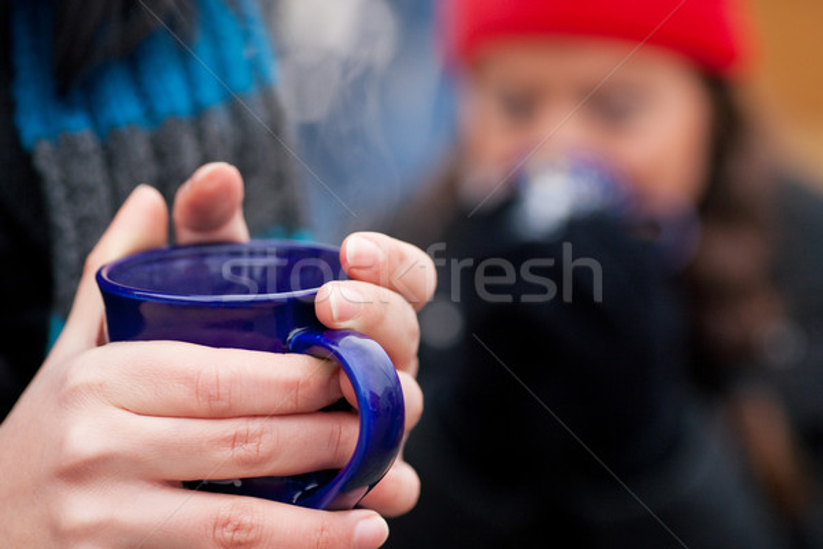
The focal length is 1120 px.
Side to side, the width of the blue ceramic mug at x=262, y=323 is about 9.4 centimetres.
